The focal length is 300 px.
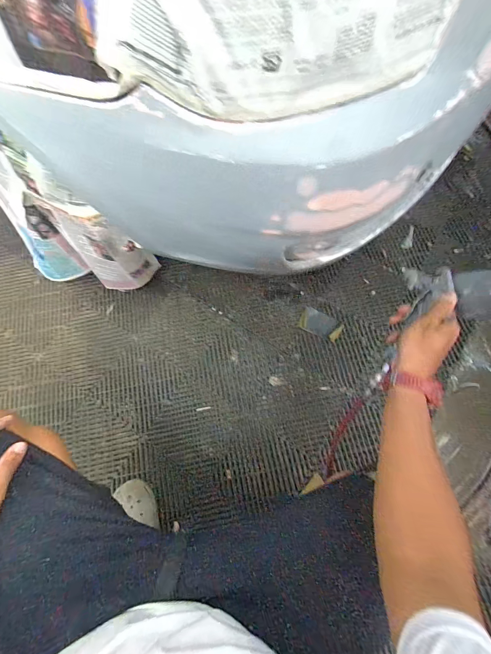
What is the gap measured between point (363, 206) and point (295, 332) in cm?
45.8

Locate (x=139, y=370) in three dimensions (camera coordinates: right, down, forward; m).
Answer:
(-0.303, 0.124, 0.872)

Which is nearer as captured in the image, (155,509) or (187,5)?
(187,5)

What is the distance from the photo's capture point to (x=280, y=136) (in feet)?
1.24

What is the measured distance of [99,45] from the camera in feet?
1.01

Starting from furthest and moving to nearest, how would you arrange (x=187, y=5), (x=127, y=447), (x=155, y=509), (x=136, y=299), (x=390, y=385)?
(x=136, y=299)
(x=127, y=447)
(x=155, y=509)
(x=390, y=385)
(x=187, y=5)

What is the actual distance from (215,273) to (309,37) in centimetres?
67.8

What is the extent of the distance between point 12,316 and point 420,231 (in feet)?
4.53

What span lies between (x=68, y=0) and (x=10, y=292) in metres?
0.93

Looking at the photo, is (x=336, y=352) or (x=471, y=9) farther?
(x=336, y=352)

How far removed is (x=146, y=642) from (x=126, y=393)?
0.59m

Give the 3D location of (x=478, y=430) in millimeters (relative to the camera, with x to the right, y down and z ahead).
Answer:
(655, 292, 857)

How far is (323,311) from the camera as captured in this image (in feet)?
2.95

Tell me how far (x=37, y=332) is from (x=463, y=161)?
64.26 inches

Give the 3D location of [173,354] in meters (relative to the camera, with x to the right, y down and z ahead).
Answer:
(-0.209, 0.080, 0.884)

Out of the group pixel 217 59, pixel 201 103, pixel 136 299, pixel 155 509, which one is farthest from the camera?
pixel 136 299

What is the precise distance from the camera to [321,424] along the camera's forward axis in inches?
31.01

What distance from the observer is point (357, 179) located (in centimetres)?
41.8

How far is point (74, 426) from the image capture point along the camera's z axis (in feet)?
2.71

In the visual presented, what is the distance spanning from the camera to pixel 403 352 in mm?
464

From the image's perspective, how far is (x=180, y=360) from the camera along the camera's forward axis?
0.88m

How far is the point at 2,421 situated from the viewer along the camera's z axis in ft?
1.41
